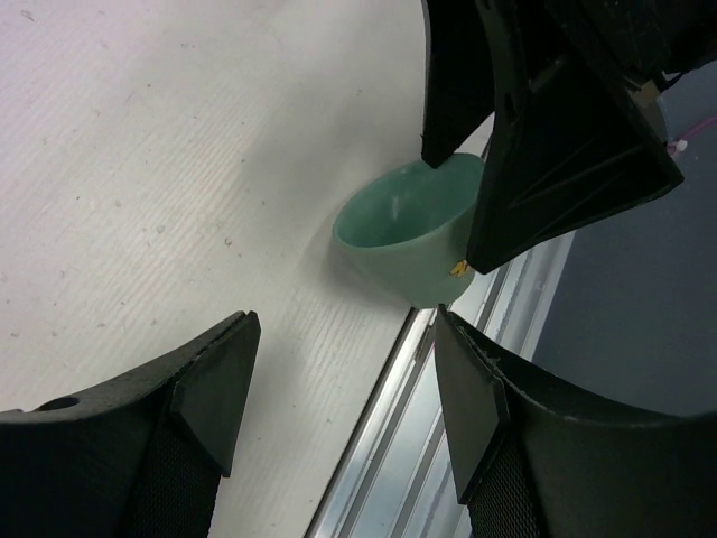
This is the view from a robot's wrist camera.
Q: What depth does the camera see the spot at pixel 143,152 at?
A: 23.9 cm
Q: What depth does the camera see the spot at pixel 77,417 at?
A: 6.3 cm
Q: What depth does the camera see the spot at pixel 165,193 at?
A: 23.8 cm
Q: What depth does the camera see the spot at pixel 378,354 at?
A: 26.1 cm
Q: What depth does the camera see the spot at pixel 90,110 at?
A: 23.4 cm
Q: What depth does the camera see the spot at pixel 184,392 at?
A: 9.3 cm
